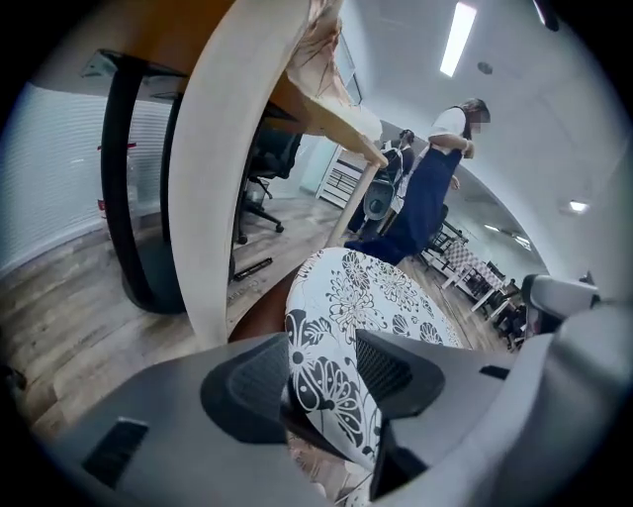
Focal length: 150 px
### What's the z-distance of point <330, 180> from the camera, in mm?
3090 millimetres

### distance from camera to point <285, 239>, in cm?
116.8 centimetres

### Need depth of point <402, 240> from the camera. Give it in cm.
77.9 centimetres

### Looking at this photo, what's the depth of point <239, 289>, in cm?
63.6 centimetres

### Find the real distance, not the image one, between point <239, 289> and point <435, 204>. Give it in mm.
1111 millimetres

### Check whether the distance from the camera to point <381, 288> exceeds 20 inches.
no

